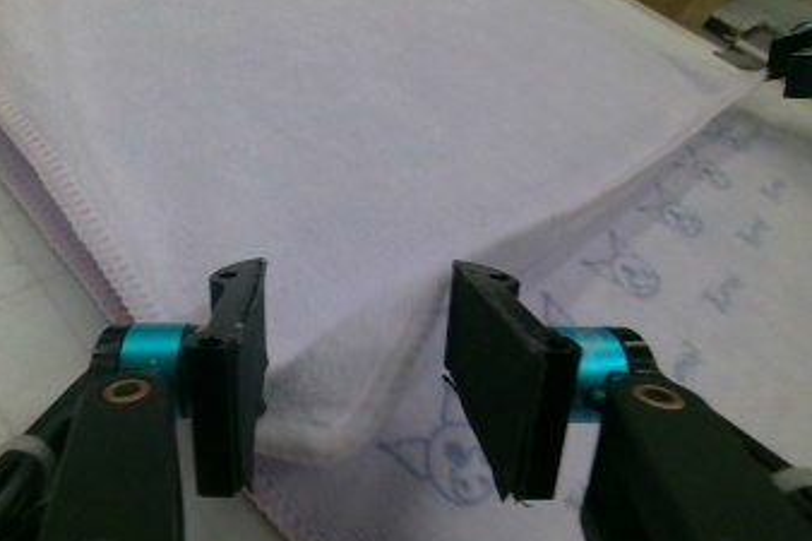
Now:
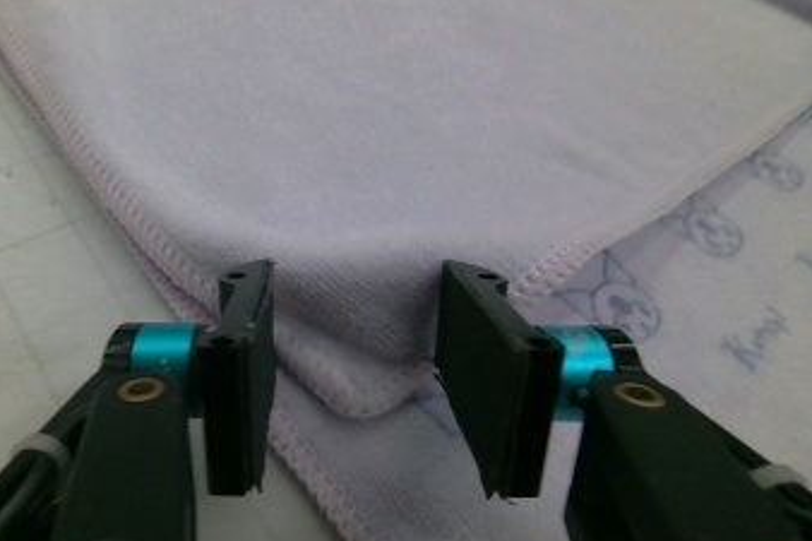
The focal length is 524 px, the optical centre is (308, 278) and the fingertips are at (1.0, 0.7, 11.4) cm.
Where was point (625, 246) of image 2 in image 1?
[563, 291]
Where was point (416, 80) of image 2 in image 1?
[367, 138]
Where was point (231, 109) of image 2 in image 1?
[196, 165]
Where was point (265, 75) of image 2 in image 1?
[227, 133]
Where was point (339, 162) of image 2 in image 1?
[301, 215]
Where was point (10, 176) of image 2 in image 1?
out of view
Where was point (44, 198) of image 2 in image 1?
[10, 256]
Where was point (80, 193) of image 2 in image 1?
[48, 251]
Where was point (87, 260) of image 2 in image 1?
[57, 320]
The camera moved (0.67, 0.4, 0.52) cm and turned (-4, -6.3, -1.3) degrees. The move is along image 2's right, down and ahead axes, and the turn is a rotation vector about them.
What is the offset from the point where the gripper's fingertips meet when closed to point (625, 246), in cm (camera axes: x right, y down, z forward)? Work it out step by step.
In image 1: (563, 291)
Lens distortion: small
Without the rotation = (563, 291) rotated by (4, 6.3, 1.3) degrees = (639, 261)
Parallax in y = 261 - 246 = 15 px
Pixels from centre = 261 - 278 = -17 px
Depth = (focal length × move down - pixels from centre × move ahead) / parallax = (524 × 0.4 - (-17) × 0.52) / 15 = (209.6 - (-8.84)) / 15 = 218.44 / 15 = 14.6 cm
Right of the camera = (x - centre x) × depth / focal length = (625 - 308) × 14.6 / 524 = 8.8 cm
Down from the camera = (y - centre y) × depth / focal length = (246 - 278) × 14.6 / 524 = -0.9 cm
From the fingertips = (right, down, depth) - fingertips = (8.8, -0.9, 14.6) - (1.0, 0.7, 11.4) = (7.8, -1.6, 3.2) cm
Is that point where the fingertips would close? no
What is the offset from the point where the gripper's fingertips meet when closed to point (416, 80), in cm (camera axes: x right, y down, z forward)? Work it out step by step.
In image 1: (367, 138)
Lens distortion: small
Without the rotation = (367, 138) rotated by (4, 6.3, 1.3) degrees = (432, 97)
Parallax in y = 97 - 80 = 17 px
Pixels from centre = 97 - 278 = -181 px
Depth = (focal length × move down - pixels from centre × move ahead) / parallax = (524 × 0.4 - (-181) × 0.52) / 17 = (209.6 - (-94.12)) / 17 = 303.72 / 17 = 17.9 cm
Right of the camera = (x - centre x) × depth / focal length = (416 - 308) × 17.9 / 524 = 3.7 cm
Down from the camera = (y - centre y) × depth / focal length = (80 - 278) × 17.9 / 524 = -6.8 cm
From the fingertips = (right, down, depth) - fingertips = (3.7, -6.8, 17.9) - (1.0, 0.7, 11.4) = (2.7, -7.5, 6.5) cm
Is that point where the fingertips would close? no
